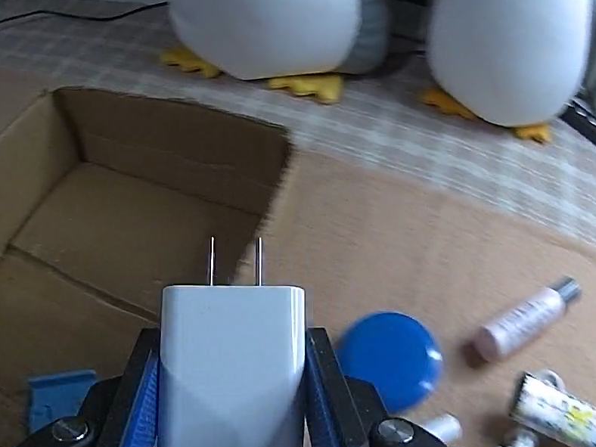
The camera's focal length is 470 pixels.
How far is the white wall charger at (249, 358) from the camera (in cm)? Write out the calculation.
True size ≈ 3.3 cm
Edges: (160, 357), (304, 359)
Apparent size = sqrt((304 - 160)^2 + (359 - 357)^2) = 144 px
Depth = focal length * true size / apparent size = 470 * 3.3 / 144 = 10.8 cm
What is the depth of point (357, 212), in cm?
26.7
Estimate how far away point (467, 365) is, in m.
0.204
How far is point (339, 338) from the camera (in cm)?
22.1
